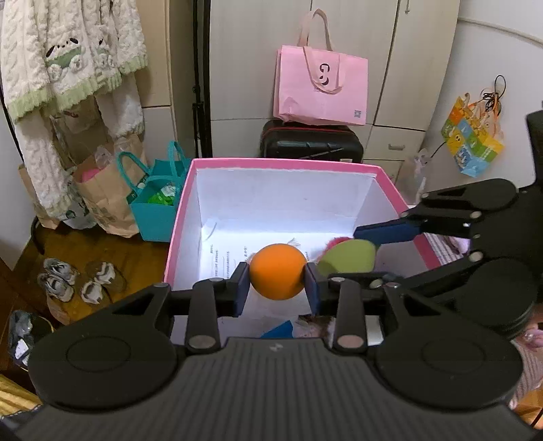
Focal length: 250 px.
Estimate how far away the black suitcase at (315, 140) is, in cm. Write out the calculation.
Actual span ≈ 35.7 cm
Opposite edges: (260, 137), (360, 143)
Apparent span = √((360 − 260)² + (143 − 137)²) = 100 px
Depth = focal length × actual span / apparent span = 250 × 35.7 / 100 = 89.2 cm
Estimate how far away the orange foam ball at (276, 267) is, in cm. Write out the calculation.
Actual span ≈ 3.6 cm
Opposite edges: (273, 299), (280, 243)
Apparent span = √((280 − 273)² + (299 − 243)²) = 56 px
Depth = focal length × actual span / apparent span = 250 × 3.6 / 56 = 16.1 cm
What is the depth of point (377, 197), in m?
0.270
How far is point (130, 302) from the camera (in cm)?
7.5
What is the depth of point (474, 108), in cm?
68.0
